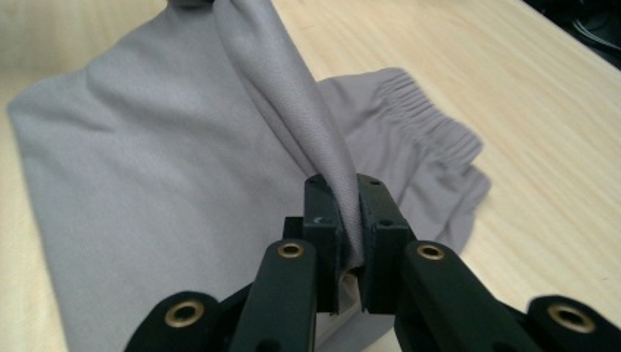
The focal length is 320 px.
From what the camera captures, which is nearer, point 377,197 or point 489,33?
point 377,197

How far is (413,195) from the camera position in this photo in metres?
0.23

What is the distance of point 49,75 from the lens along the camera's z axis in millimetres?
275

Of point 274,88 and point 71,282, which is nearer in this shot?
point 274,88

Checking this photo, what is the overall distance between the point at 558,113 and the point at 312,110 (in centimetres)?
29.9

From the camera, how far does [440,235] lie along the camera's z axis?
21.5cm

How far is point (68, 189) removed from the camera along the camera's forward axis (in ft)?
0.71

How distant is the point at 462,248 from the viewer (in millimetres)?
216

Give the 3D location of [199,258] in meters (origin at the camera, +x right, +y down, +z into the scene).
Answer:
(-0.069, 0.052, 0.198)

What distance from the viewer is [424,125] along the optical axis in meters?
0.25

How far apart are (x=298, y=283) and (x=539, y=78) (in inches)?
14.51

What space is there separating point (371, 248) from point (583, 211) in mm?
255

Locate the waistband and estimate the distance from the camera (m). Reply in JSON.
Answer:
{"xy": [431, 122], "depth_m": 0.252}

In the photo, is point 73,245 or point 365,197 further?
point 73,245

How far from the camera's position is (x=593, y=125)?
0.29 meters

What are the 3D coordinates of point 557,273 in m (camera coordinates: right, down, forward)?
(0.169, 0.067, 0.216)

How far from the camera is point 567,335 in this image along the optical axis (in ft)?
0.17

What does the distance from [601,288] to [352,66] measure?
0.26 meters
